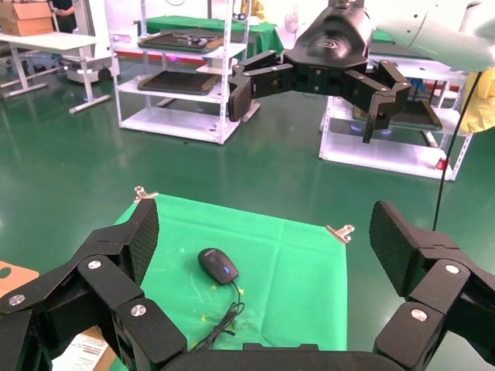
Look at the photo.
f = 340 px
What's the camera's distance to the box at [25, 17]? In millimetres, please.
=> 2806 millimetres
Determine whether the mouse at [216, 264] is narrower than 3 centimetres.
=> no
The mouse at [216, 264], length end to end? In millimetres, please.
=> 92 millimetres
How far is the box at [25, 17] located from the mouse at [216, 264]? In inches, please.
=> 125.9 inches
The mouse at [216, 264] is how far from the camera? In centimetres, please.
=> 70.7 centimetres
